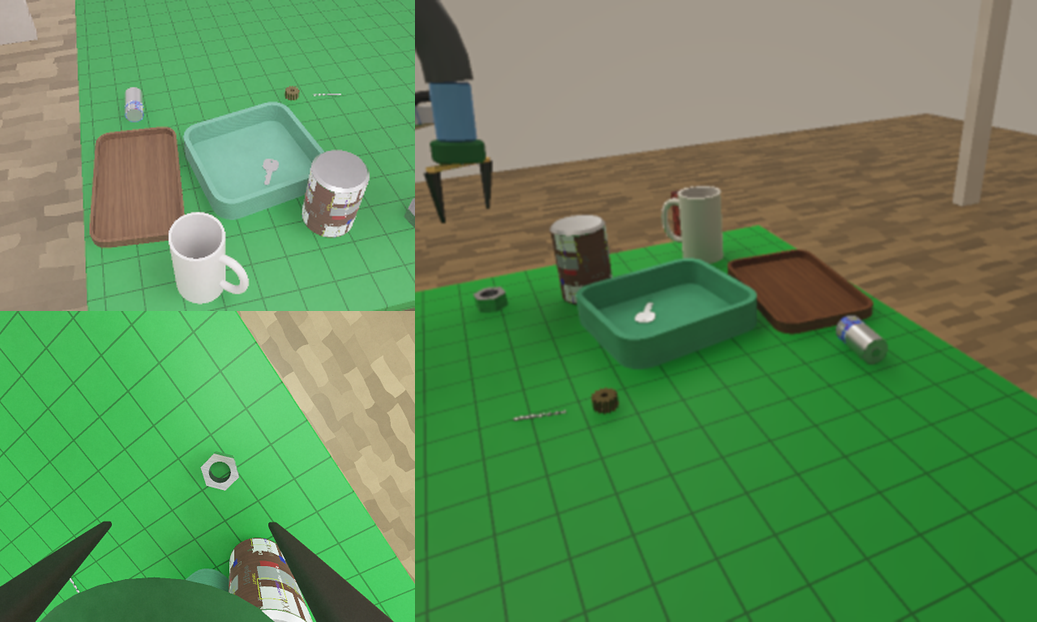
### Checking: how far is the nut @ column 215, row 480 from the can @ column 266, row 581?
4.4 in

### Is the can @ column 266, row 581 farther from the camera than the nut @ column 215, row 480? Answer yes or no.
No

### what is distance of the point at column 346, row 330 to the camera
33.9 in

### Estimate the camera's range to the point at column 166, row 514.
10.6 in

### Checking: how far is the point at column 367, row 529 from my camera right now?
9.5 in

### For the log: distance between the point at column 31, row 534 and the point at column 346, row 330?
48.4 in

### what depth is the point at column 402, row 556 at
40.8 in

